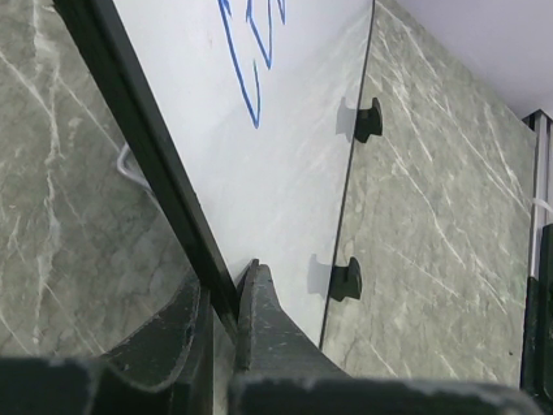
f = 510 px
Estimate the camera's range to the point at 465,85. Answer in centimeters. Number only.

58.4

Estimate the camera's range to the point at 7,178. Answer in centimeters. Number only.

26.0

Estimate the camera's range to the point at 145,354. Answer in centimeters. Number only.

8.2

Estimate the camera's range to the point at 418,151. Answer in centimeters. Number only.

47.6

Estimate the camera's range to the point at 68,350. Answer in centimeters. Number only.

24.1

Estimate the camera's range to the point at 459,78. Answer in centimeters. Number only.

58.6

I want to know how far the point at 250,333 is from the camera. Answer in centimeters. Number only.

9.3

